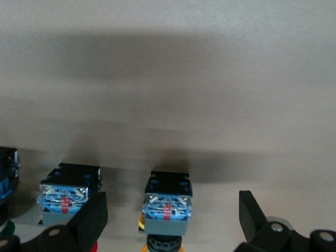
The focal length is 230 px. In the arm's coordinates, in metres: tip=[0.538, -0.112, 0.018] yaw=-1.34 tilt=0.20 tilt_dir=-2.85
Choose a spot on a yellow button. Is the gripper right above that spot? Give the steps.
Yellow button: at (168, 208)
Spot straight below the gripper: (173, 191)
Error right in the image ~ -0.004 m
Error up in the image ~ -0.011 m
Image right, in the arm's axes = (cos(yaw), sin(yaw)) = (cos(-1.34), sin(-1.34)) = (0.229, -0.973)
Image up, in the arm's axes = (-sin(yaw), cos(yaw)) = (0.973, 0.229)
Move = error right * image right + error up * image up = -0.004 * (0.229, -0.973) + (-0.011) * (0.973, 0.229) = (-0.012, 0.001) m
Target = tip + move = (0.538, -0.112) + (-0.012, 0.001) = (0.526, -0.111) m
Length of the move = sqrt((-0.012)**2 + 0.001**2) = 0.012 m
Lined up (within 0.02 m)? 0.012 < 0.02, so yes
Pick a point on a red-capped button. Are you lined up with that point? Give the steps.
Red-capped button: at (66, 196)
Spot straight below the gripper: (173, 191)
Error right in the image ~ -0.080 m
Error up in the image ~ -0.002 m
Image right, in the arm's axes = (cos(yaw), sin(yaw)) = (cos(-1.34), sin(-1.34)) = (0.229, -0.973)
Image up, in the arm's axes = (-sin(yaw), cos(yaw)) = (0.973, 0.229)
Move = error right * image right + error up * image up = -0.080 * (0.229, -0.973) + (-0.002) * (0.973, 0.229) = (-0.020, 0.077) m
Target = tip + move = (0.538, -0.112) + (-0.020, 0.077) = (0.518, -0.035) m
Length of the move = sqrt((-0.020)**2 + 0.077**2) = 0.080 m
Lined up (within 0.02 m)? 0.080 >= 0.02, so no
